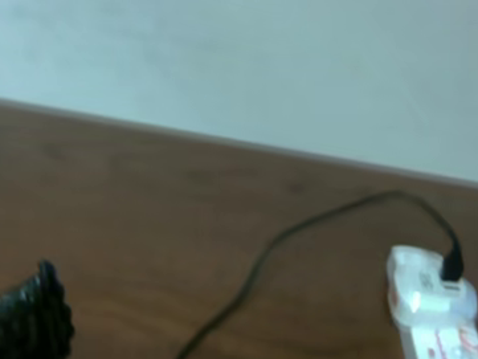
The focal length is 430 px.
how far do the fingers have to go forward to get to the white power strip at 433,302
Measure in mm.
Answer: 192 mm
Quick one: lateral offset from the jaws to the white power strip at 433,302 in mm?
Answer: 133 mm right
